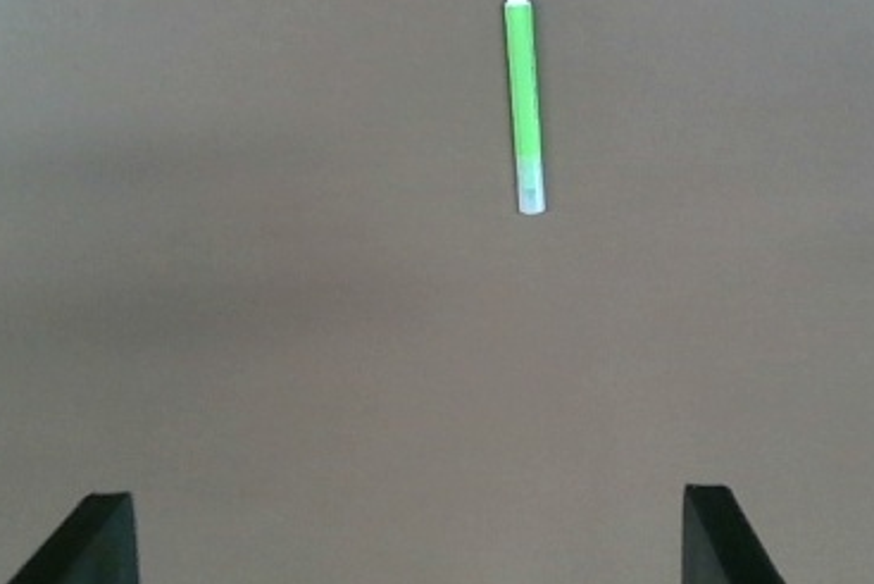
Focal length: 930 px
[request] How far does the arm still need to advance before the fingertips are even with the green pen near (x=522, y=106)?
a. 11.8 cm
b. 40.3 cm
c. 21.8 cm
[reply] b.
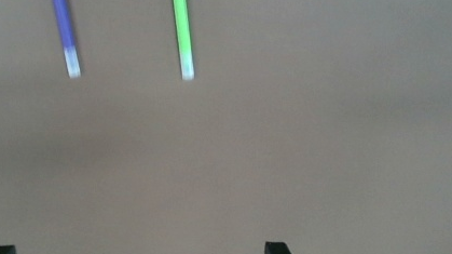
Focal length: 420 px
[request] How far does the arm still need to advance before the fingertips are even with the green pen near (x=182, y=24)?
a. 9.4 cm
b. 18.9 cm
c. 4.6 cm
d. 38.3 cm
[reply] d.
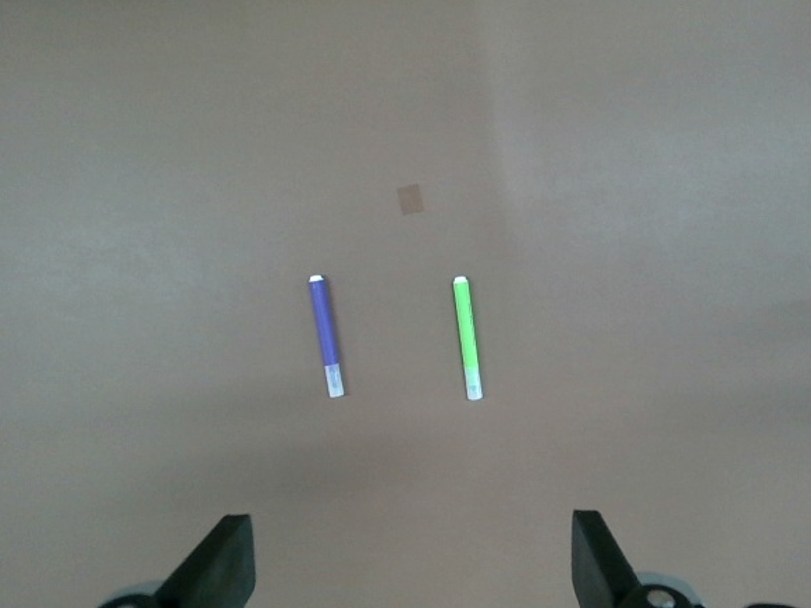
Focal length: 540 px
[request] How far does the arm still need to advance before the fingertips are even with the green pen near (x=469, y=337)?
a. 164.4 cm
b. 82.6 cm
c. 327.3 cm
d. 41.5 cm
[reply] d.
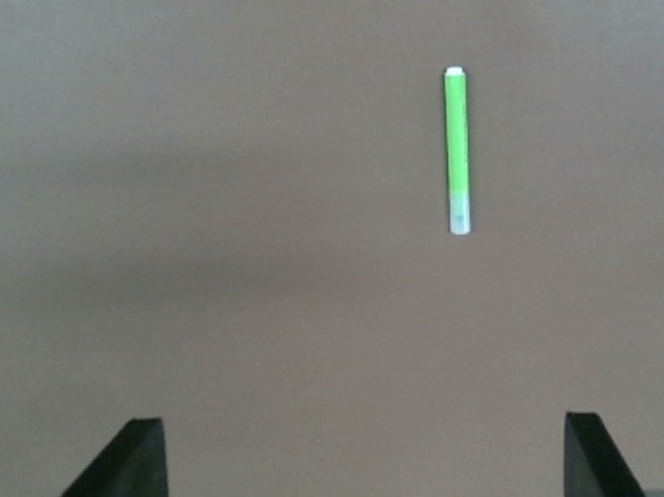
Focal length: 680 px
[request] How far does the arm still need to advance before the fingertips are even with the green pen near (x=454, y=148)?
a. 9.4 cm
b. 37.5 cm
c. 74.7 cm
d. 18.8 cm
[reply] b.
